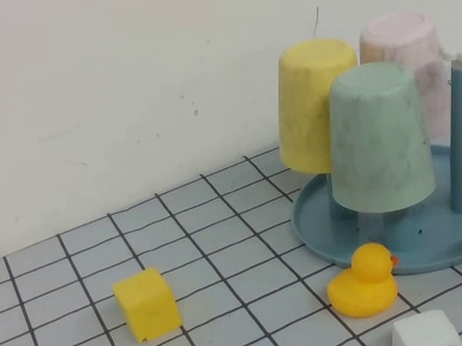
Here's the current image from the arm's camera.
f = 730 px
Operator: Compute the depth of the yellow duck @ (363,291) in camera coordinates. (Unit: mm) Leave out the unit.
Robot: 501
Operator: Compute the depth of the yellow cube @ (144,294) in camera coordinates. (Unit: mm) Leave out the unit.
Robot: 513
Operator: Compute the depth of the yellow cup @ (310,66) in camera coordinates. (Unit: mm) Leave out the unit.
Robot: 526
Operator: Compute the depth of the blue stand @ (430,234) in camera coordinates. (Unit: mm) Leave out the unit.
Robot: 576
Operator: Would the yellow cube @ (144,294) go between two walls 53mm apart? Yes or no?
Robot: yes
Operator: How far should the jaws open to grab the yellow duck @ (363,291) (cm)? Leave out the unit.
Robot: 5.2
